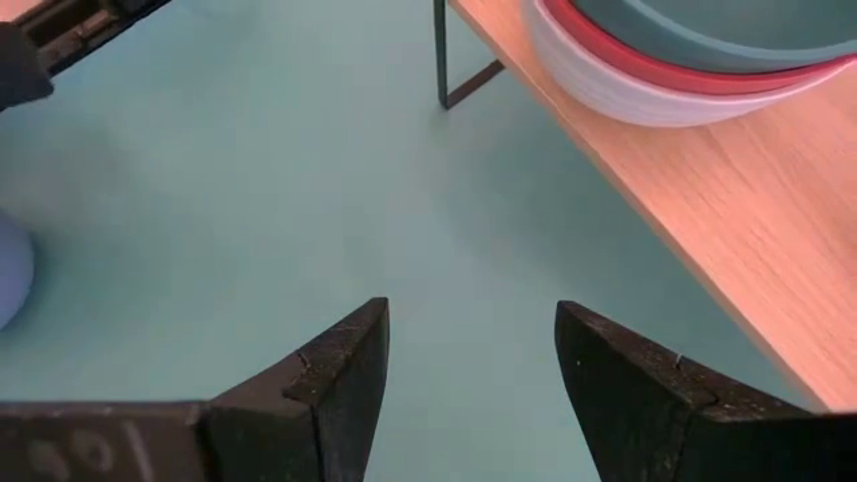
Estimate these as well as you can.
The white bowl at (630, 99): how far in front of the fingers, along the direction the hand points (mm)? Number only.

93

The black leg at (450, 98): how far in front of the fingers, along the direction the hand points (mm)? Number only.

335

The red bowl at (676, 78): how far in front of the fingers, along the direction the hand points (mm)? Number only.

71

Check: the red bowl at (676, 78) lies to the left of the end effector?

No.

Determine the left-right offset of the white bowl at (630, 99) from the fingertips. (Unit: mm) Number only. Count right as positive.

72

